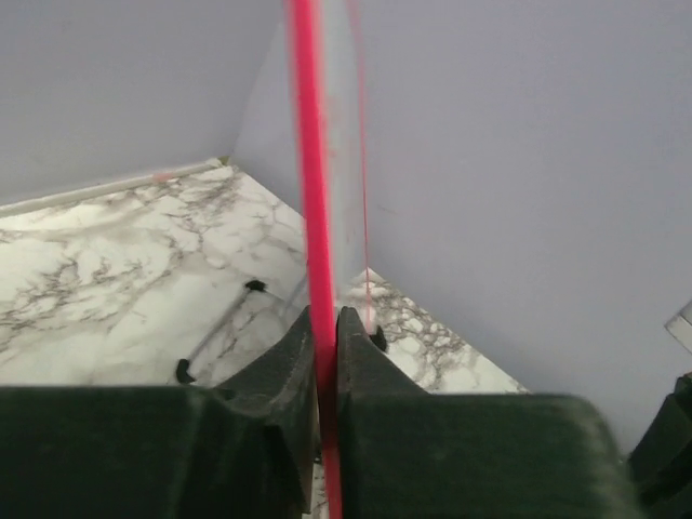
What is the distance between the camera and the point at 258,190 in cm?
63.0

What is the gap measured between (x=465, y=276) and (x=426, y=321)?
8.6cm

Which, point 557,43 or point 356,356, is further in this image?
point 557,43

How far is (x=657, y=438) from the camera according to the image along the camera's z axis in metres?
0.218

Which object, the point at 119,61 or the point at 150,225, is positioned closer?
the point at 119,61

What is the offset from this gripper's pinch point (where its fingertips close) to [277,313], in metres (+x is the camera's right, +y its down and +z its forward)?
(-0.071, 0.033, 0.309)

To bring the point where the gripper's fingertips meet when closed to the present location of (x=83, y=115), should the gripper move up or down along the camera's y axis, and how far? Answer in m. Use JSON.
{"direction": "up", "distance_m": 0.168}

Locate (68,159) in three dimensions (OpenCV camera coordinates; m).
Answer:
(-0.290, -0.109, 0.434)

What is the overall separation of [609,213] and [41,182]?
620mm

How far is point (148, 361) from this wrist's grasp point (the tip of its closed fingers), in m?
0.259

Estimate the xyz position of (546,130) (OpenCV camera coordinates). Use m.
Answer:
(0.231, -0.157, 0.490)

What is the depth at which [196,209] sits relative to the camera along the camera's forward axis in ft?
1.730

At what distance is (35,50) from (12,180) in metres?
0.125

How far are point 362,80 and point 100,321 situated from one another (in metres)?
0.425

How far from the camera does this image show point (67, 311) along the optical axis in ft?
1.129

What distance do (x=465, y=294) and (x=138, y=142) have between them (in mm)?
469

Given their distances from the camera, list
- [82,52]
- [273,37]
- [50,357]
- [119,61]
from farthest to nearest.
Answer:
[273,37], [119,61], [82,52], [50,357]

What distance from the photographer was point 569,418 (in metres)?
0.033

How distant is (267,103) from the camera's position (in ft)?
2.069

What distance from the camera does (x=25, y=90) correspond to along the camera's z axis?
1.165 feet

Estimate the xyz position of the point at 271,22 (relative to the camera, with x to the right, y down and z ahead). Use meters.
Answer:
(-0.104, -0.327, 0.566)

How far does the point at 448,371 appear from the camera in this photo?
0.522 m

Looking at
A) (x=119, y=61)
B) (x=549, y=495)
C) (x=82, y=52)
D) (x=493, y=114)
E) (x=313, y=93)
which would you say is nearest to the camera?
(x=549, y=495)

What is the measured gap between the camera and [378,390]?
0.078m

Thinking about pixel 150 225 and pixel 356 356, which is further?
pixel 150 225

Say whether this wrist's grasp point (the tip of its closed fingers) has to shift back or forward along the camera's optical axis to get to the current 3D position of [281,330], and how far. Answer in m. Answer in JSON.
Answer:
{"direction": "forward", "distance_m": 0.294}

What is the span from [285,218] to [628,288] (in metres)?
0.453
